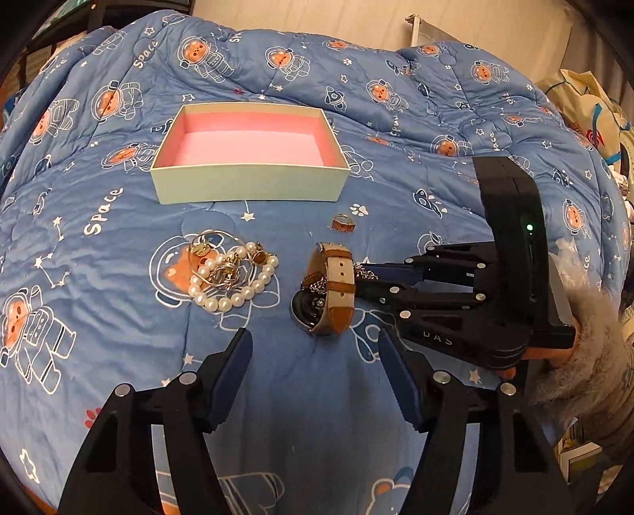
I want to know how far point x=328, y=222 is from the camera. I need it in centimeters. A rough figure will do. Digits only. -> 24
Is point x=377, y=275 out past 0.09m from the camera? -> Yes
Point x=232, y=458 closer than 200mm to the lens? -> Yes
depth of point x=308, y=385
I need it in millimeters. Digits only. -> 137
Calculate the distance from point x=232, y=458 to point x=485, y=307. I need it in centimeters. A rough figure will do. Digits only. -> 17
